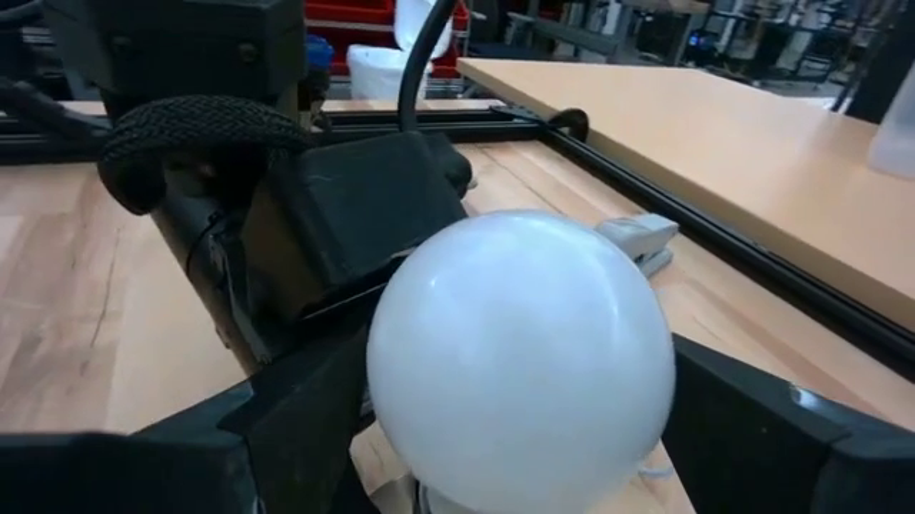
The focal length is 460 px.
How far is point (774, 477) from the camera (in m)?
0.065
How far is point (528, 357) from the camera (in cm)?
7.6
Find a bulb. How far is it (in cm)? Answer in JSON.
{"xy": [522, 347], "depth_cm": 7.6}
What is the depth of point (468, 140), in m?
0.561
